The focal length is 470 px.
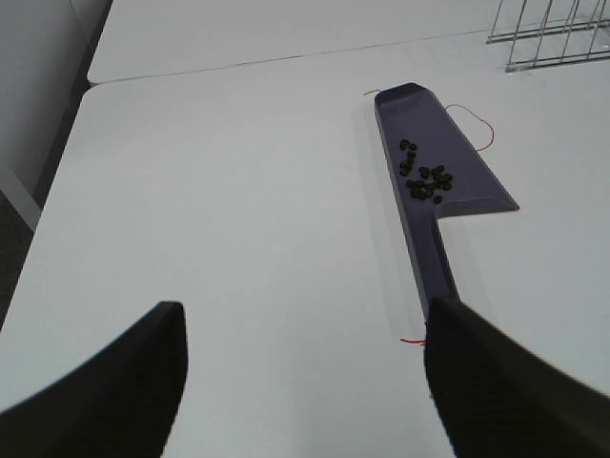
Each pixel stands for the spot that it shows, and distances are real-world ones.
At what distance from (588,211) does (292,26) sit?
475mm

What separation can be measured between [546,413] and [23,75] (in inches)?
26.95

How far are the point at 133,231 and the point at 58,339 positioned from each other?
0.12m

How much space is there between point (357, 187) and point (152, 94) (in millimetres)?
318

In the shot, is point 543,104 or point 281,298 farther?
point 543,104

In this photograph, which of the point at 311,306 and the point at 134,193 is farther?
the point at 134,193

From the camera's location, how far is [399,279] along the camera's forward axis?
1.365 ft

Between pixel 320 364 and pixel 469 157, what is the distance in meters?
0.27

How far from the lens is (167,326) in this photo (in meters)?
0.10

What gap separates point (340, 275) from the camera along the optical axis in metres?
0.42

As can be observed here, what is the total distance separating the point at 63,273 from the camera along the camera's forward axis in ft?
1.49

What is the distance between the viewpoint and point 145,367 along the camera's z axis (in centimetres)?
9.2

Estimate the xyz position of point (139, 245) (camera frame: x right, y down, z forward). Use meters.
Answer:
(-0.162, 0.037, 0.466)

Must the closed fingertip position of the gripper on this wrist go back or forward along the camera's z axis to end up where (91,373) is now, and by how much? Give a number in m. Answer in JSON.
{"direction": "back", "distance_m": 0.038}

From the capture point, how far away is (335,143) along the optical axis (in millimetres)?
536

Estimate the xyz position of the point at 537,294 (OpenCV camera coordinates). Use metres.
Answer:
(0.195, 0.072, 0.396)

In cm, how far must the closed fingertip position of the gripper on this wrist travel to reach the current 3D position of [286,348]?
27.6

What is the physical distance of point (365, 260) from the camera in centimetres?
43.2

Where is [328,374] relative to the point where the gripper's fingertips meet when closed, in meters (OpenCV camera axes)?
(0.020, 0.098, 0.247)

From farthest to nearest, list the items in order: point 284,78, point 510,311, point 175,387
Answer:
point 284,78 → point 510,311 → point 175,387

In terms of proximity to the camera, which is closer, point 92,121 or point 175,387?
point 175,387

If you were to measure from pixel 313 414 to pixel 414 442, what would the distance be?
0.240 feet

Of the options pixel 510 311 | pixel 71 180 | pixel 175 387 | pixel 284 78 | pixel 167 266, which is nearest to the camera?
pixel 175 387

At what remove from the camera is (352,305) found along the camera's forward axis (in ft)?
1.33

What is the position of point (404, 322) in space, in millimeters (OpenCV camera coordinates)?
(84, 94, 390)

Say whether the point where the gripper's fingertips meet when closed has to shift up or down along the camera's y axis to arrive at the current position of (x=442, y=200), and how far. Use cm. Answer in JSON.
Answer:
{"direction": "up", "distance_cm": 3.9}

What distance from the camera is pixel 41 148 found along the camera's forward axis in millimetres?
615
